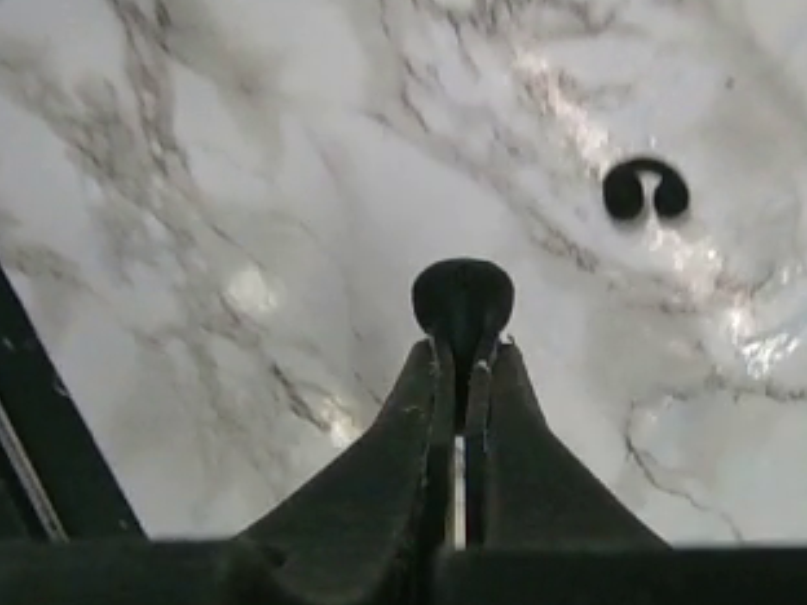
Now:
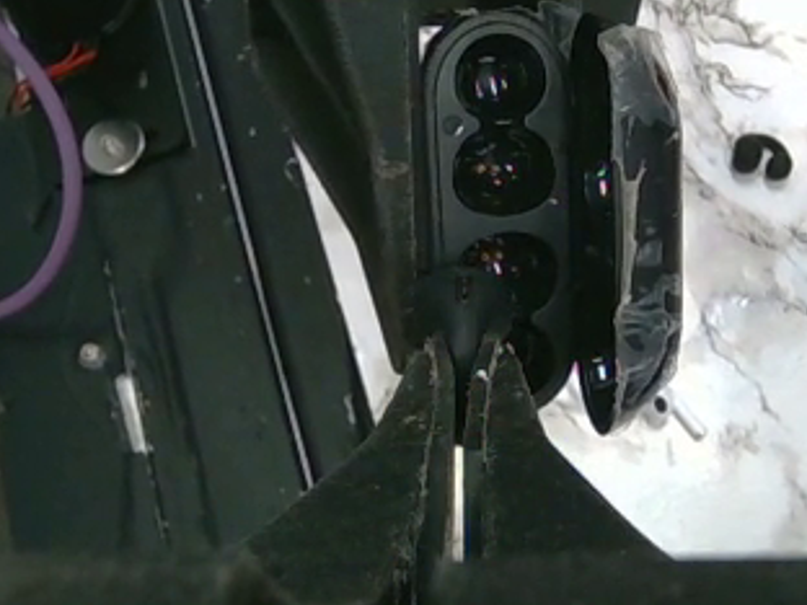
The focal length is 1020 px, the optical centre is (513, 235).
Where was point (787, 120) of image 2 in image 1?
[667, 122]
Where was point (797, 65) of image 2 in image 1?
[660, 39]
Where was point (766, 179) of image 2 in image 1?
[660, 218]
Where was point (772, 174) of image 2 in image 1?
[665, 209]
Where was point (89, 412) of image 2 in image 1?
out of view
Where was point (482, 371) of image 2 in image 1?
on the gripper
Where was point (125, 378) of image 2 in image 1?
out of view
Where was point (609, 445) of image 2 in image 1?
out of view
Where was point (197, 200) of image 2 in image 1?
out of view
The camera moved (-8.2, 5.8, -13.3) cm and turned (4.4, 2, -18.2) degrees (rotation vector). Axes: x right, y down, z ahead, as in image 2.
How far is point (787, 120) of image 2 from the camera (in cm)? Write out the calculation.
In image 1: (667, 122)
Lens distortion: small
Corrected for the turn = (667, 122) rotated by (-4.4, -2, 18.2) degrees = (646, 247)
Parallax in x = 646 - 787 = -141 px
Pixels from centre = 646 - 513 = 133 px
Depth = (focal length * move right - pixels from centre * move ahead) / parallax = (1020 * (-8.2) - 133 * (-13.3)) / (-141) = (-8364 - (-1768.9)) / (-141) = -6595.1 / (-141) = 46.8 cm
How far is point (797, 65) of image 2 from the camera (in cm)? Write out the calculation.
In image 1: (660, 39)
Lens distortion: small
Corrected for the turn = (660, 39) rotated by (-4.4, -2, 18.2) degrees = (664, 168)
Parallax in x = 664 - 797 = -133 px
Pixels from centre = 664 - 513 = 151 px
Depth = (focal length * move right - pixels from centre * move ahead) / parallax = (1020 * (-8.2) - 151 * (-13.3)) / (-133) = (-8364 - (-2008.3)) / (-133) = -6355.7 / (-133) = 47.8 cm
